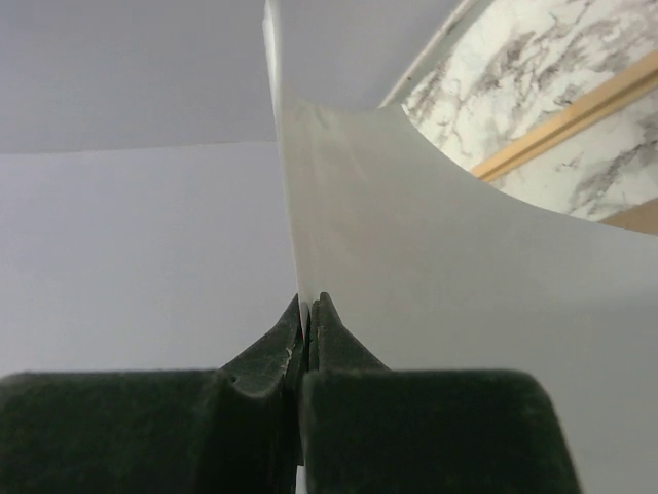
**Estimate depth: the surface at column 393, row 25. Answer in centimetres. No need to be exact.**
The surface at column 393, row 25 sits about 53 centimetres away.

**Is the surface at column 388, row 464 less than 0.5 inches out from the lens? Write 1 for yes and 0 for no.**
0

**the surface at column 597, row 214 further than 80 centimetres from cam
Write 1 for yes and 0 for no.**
0

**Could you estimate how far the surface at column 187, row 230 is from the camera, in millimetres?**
The depth is 744 millimetres.

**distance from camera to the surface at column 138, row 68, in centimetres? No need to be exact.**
Around 53 centimetres.

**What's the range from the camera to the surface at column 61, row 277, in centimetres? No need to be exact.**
66 centimetres, roughly.

